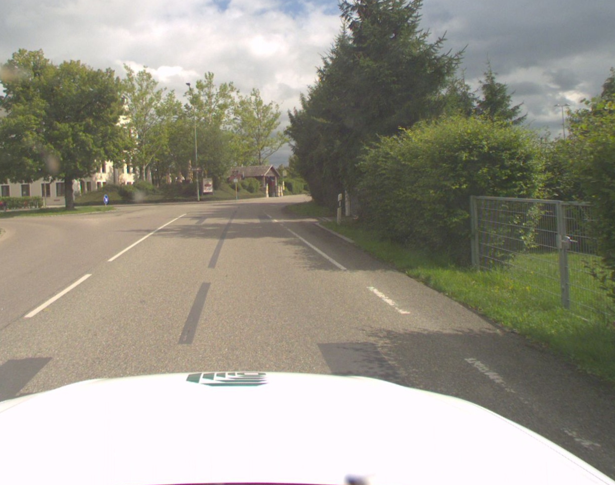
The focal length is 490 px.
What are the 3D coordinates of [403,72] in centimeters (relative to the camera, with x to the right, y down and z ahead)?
(273, -503, 1480)

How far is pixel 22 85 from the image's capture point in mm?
29218

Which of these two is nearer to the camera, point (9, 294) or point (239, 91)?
point (9, 294)

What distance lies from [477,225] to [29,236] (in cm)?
1309

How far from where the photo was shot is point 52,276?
784 cm

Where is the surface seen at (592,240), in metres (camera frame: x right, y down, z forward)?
(2.59, -0.05, 5.16)

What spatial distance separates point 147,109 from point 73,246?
41558mm

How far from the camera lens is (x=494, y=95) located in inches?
1379

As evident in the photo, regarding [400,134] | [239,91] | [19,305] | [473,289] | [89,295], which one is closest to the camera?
[19,305]

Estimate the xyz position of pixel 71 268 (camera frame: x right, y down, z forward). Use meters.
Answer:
(-4.53, 0.52, 8.78)

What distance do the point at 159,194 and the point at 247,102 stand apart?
2484 centimetres

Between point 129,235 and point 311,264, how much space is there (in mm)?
7938

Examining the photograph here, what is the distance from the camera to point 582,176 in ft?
16.6

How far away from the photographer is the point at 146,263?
31.1ft

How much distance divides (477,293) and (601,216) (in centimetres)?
228

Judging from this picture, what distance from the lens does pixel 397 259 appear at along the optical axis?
9.91m

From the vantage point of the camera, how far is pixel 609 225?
489 centimetres

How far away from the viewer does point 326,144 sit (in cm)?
2275

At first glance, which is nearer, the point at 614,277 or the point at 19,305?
the point at 614,277

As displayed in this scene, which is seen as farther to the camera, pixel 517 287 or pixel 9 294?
pixel 517 287

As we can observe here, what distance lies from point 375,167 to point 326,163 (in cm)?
1121

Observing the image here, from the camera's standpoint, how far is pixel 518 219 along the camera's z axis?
30.9 feet

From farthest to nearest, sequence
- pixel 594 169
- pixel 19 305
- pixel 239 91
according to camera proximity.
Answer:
pixel 239 91
pixel 19 305
pixel 594 169
